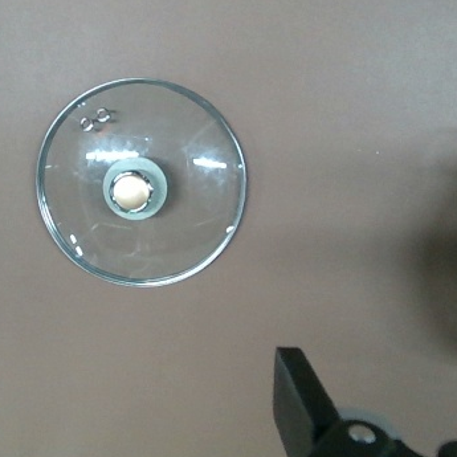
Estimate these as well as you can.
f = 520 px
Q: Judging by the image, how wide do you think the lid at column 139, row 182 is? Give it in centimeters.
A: Roughly 24.0 cm.
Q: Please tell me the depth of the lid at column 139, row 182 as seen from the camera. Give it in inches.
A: The lid at column 139, row 182 sits about 21.1 in away.
